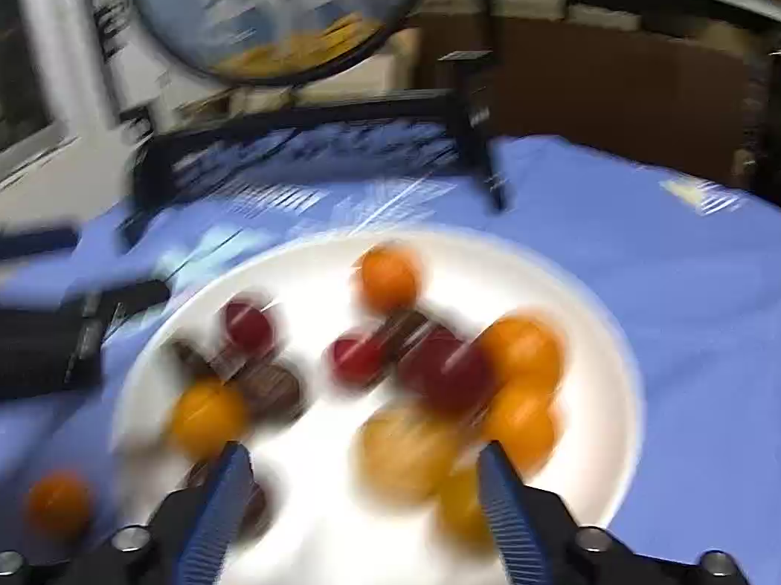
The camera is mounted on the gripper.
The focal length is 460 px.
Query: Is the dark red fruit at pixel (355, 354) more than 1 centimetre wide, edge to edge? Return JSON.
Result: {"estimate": true}
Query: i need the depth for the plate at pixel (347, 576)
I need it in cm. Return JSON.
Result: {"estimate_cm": 16.5}
